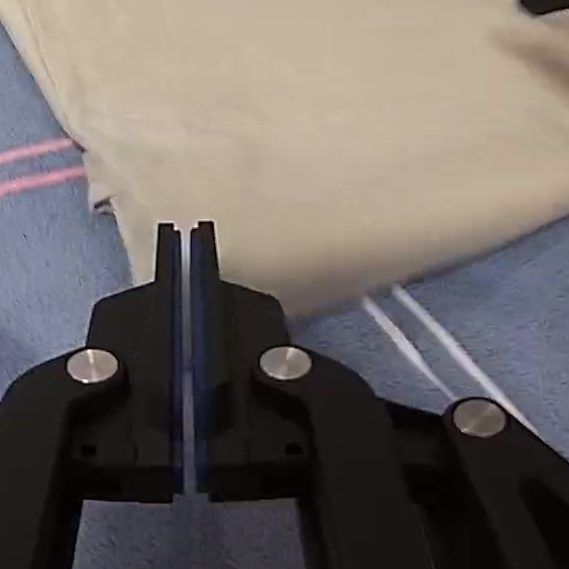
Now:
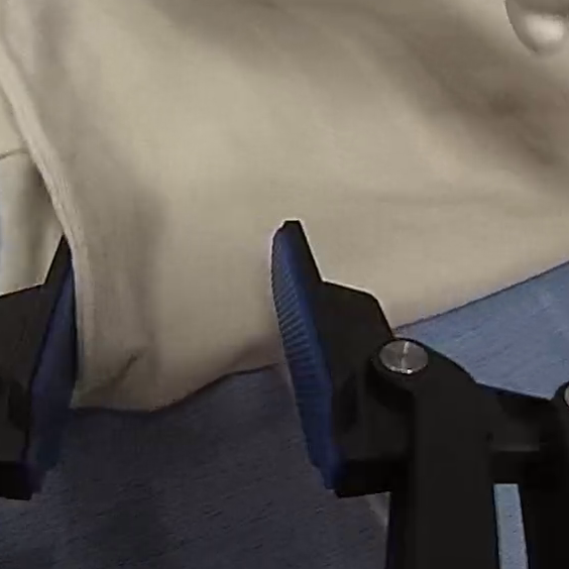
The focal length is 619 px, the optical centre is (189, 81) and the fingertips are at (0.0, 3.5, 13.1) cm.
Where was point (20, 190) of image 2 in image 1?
[140, 214]
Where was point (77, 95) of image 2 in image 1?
[172, 135]
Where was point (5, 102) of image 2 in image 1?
[116, 151]
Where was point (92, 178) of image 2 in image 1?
[200, 191]
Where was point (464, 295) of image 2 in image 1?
[520, 228]
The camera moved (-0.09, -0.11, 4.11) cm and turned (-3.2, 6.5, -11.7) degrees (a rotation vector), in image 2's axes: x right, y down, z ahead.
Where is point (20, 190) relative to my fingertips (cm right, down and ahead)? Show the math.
Match in image 1: (140, 214)
Lens distortion: too large to triangulate
Estimated depth ~ 14.3 cm
Right of the camera ~ -4.1 cm
Down from the camera ~ 2.6 cm
Offset = (right, down, depth) - fingertips = (-4.1, 2.6, 14.3) - (0.0, 3.5, 13.1) = (-4.1, -0.9, 1.2) cm
Would closing now pinch that exact spot? maybe
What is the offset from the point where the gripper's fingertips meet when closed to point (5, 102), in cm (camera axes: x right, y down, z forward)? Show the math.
Match in image 1: (116, 151)
Lens distortion: too large to triangulate
Estimated depth ~ 15.9 cm
Right of the camera ~ -4.9 cm
Down from the camera ~ 0.6 cm
Offset = (right, down, depth) - fingertips = (-4.9, 0.6, 15.9) - (0.0, 3.5, 13.1) = (-4.9, -2.9, 2.8) cm
Would closing now pinch that exact spot? no
